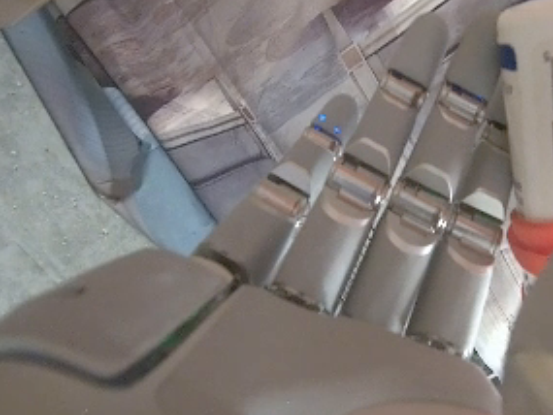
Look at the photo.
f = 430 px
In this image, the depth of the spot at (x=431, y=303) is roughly 100 millimeters.
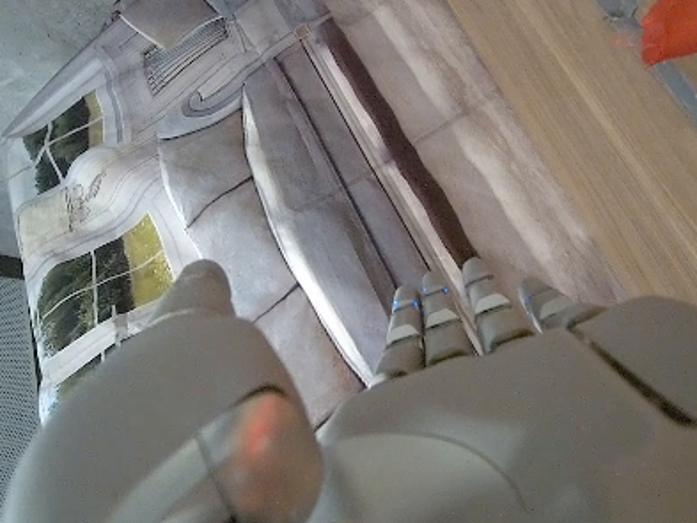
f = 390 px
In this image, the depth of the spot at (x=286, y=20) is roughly 731 millimeters.
